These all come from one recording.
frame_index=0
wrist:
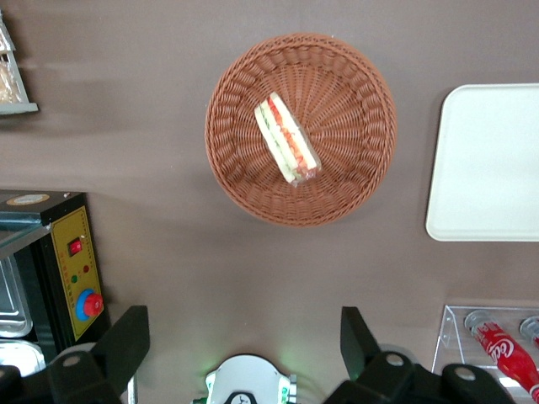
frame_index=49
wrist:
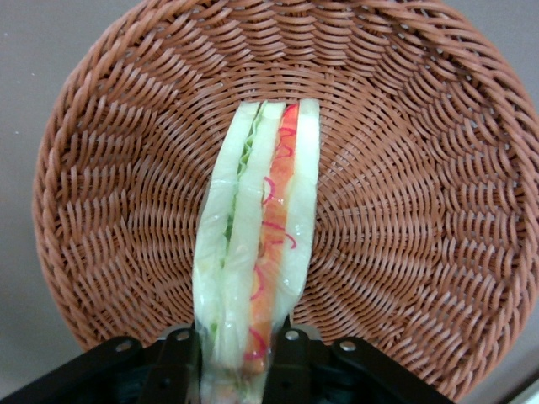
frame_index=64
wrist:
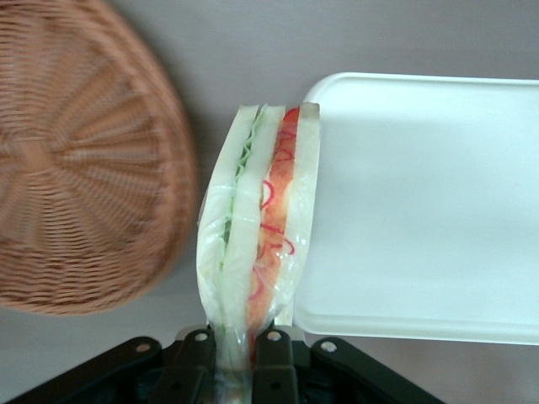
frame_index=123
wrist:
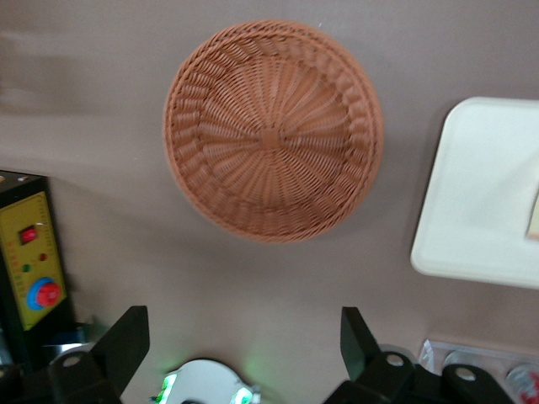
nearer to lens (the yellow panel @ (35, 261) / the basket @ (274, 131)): The basket
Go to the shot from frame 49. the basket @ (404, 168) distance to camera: 0.212 metres
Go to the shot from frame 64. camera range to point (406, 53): 0.256 metres
